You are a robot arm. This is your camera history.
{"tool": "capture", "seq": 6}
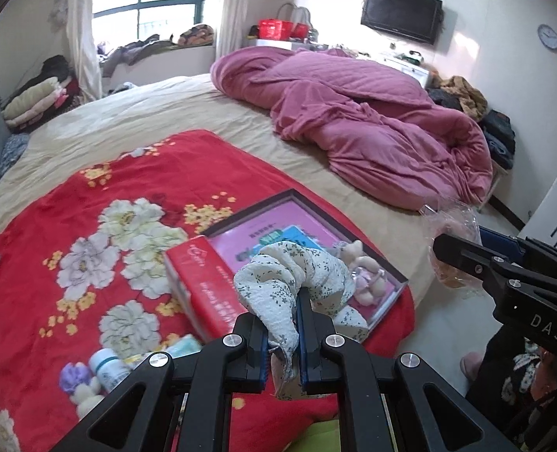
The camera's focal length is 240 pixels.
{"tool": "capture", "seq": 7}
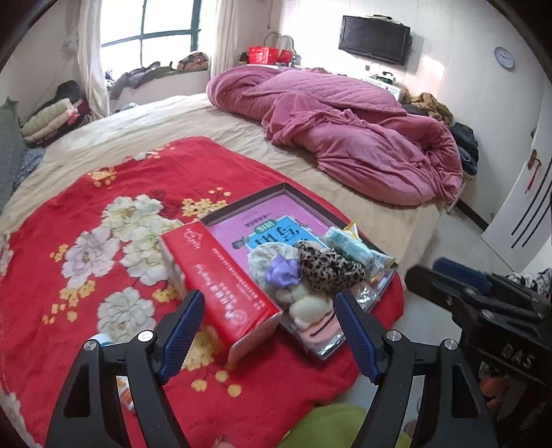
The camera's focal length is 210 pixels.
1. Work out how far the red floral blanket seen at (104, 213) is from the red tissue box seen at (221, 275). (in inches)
15.2 inches
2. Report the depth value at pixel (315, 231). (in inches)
16.3 inches
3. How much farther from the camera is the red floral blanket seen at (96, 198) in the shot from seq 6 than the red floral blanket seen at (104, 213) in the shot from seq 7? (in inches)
3.5 inches
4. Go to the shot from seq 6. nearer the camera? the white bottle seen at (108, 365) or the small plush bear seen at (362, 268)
The white bottle
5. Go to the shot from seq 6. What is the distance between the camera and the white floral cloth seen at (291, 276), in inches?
4.1 inches
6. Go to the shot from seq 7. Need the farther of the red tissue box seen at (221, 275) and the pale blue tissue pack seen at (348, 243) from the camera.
The pale blue tissue pack
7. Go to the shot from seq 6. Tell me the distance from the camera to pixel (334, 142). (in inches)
23.6 inches
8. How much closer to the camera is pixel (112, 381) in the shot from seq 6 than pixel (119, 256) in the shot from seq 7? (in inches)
4.7 inches
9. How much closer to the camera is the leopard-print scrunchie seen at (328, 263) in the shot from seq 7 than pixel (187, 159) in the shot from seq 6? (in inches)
13.8 inches
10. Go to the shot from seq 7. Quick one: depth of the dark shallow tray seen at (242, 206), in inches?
16.7 inches
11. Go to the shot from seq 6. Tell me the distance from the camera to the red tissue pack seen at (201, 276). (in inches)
11.3 inches
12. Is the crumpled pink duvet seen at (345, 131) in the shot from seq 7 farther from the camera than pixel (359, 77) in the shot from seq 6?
Nope
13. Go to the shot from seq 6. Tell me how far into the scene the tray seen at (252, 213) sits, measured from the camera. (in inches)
18.6 inches
